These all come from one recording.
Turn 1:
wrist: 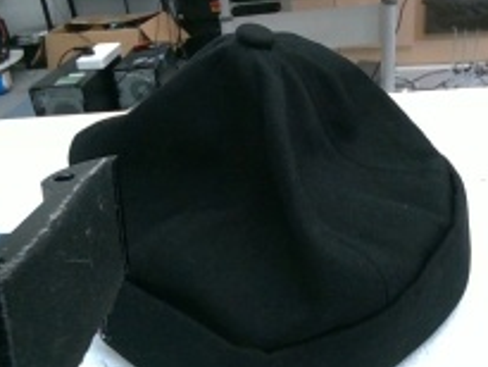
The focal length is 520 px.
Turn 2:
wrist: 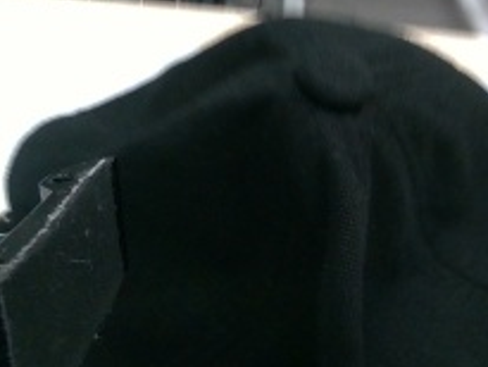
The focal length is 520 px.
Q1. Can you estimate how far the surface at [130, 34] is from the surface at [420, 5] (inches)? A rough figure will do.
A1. 68 inches

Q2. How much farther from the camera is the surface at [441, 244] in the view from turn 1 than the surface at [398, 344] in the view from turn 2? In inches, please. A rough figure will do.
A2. 3 inches

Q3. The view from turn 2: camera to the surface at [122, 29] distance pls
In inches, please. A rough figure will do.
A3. 13 inches

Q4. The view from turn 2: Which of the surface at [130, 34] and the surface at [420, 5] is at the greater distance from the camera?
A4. the surface at [420, 5]

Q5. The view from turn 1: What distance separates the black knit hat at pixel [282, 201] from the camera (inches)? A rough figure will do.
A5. 7 inches

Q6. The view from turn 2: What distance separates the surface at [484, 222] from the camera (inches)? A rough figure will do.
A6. 6 inches

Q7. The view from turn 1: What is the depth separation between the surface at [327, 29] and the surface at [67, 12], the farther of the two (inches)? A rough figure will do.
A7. 57 inches

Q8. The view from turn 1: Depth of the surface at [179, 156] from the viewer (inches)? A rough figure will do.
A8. 8 inches

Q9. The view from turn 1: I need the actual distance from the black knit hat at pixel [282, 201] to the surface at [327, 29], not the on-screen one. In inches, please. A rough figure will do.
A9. 71 inches

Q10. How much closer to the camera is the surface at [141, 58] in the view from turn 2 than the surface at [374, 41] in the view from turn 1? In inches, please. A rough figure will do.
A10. 62 inches

